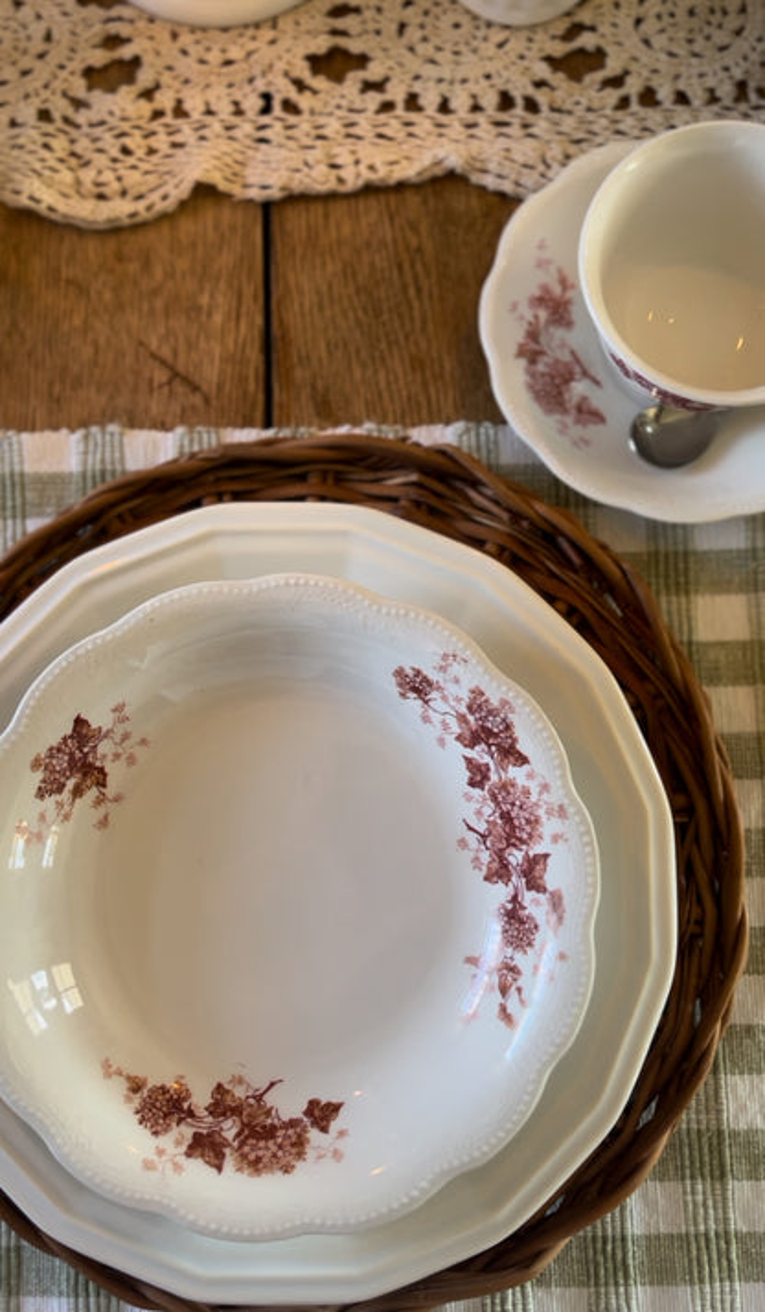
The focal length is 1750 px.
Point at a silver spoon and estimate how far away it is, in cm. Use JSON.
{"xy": [673, 435], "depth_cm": 58.5}
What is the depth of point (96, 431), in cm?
61.6
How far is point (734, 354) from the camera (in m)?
0.59
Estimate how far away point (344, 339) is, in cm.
62.6
